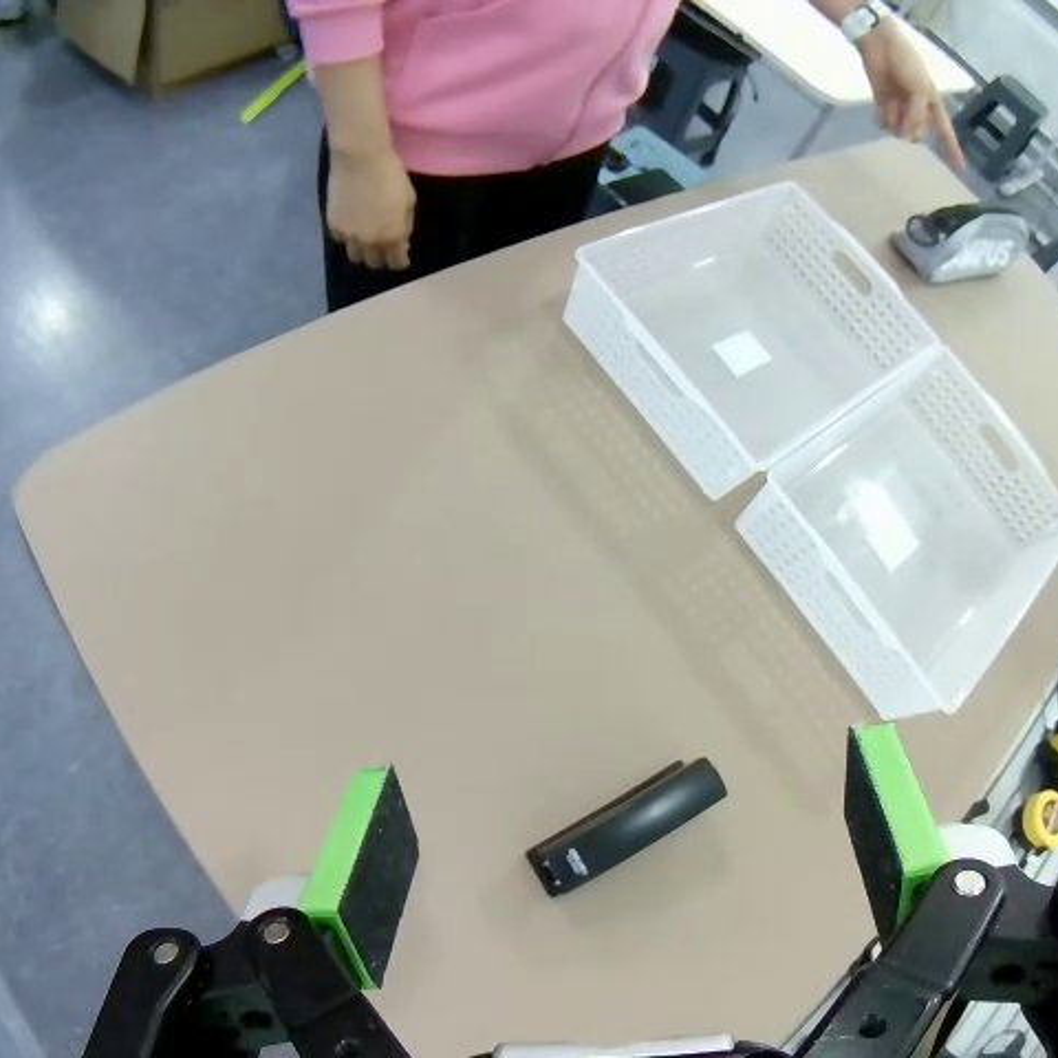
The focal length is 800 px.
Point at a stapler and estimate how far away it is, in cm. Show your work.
Pixel: (627, 827)
Opposite edges: (538, 878), (717, 770)
Apparent size = sqrt((717 - 538)**2 + (878 - 770)**2) = 209 px
True size ~ 12.2 cm
Distance = focal length * true size / apparent size = 800 * 12.2 / 209 = 46.7 cm
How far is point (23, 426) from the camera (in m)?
1.33
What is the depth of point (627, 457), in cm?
59.3
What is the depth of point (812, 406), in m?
0.68
